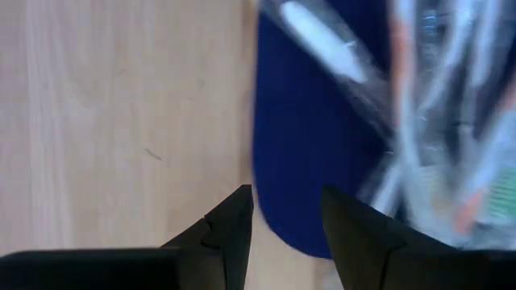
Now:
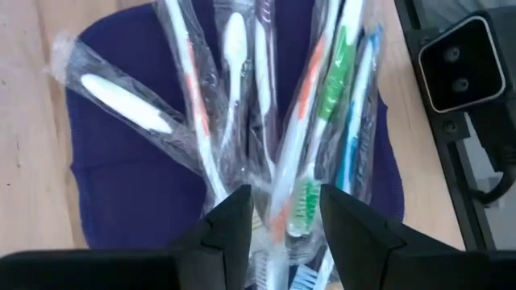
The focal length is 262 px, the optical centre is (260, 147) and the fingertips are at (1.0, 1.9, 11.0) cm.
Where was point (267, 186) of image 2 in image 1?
[464, 164]
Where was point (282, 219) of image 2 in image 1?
[472, 206]
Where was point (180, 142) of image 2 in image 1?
[370, 96]
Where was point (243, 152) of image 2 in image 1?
[442, 125]
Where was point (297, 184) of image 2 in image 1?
[499, 171]
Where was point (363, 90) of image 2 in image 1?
out of view
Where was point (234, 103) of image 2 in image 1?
[446, 68]
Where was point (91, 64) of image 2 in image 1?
out of view
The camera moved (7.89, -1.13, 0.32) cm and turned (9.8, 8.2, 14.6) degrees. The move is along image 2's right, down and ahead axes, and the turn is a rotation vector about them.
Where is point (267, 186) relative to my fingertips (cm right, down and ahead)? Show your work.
In image 1: (464, 164)
Lens distortion: small
Corrected for the turn = (464, 164) rotated by (-9.8, -8.2, -14.6) degrees = (415, 162)
Parallax in x = 415 - 267 = 148 px
Pixels from centre = 415 - 260 = 155 px
Depth = (focal length · move right - pixels from centre · move ahead) / parallax = (262 · 7.89 - 155 · 0.32) / 148 = (2067.18 - 49.6) / 148 = 2017.58 / 148 = 13.6 cm
Right of the camera = (x - centre x) · depth / focal length = (267 - 260) · 13.6 / 262 = 0.4 cm
Down from the camera = (y - centre y) · depth / focal length = (186 - 147) · 13.6 / 262 = 2.0 cm
Offset = (right, down, depth) - fingertips = (0.4, 2.0, 13.6) - (1.0, 1.9, 11.0) = (-0.6, 0.1, 2.6) cm
Between the fingers? no
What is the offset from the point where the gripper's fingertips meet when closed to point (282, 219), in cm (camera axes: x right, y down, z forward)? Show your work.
In image 1: (472, 206)
Lens distortion: small
Corrected for the turn = (472, 206) rotated by (-9.8, -8.2, -14.6) degrees = (435, 198)
Parallax in x = 435 - 282 = 153 px
Pixels from centre = 435 - 260 = 175 px
Depth = (focal length · move right - pixels from centre · move ahead) / parallax = (262 · 7.89 - 175 · 0.32) / 153 = (2067.18 - 56) / 153 = 2011.18 / 153 = 13.1 cm
Right of the camera = (x - centre x) · depth / focal length = (282 - 260) · 13.1 / 262 = 1.1 cm
Down from the camera = (y - centre y) · depth / focal length = (219 - 147) · 13.1 / 262 = 3.6 cm
Offset = (right, down, depth) - fingertips = (1.1, 3.6, 13.1) - (1.0, 1.9, 11.0) = (0.1, 1.7, 2.1) cm
Between the fingers? no
